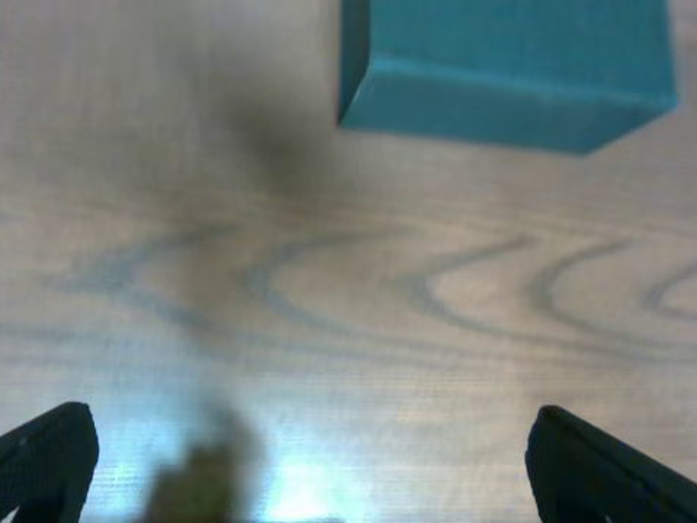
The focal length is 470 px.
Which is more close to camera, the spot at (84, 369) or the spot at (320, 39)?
the spot at (84, 369)
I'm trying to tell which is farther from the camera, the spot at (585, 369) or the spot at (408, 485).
the spot at (585, 369)
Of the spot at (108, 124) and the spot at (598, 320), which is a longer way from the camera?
the spot at (598, 320)
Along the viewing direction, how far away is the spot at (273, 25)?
0.338m
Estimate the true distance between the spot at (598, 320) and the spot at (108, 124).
0.374m
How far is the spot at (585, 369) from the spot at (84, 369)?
0.340m
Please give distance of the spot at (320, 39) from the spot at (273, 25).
0.035m
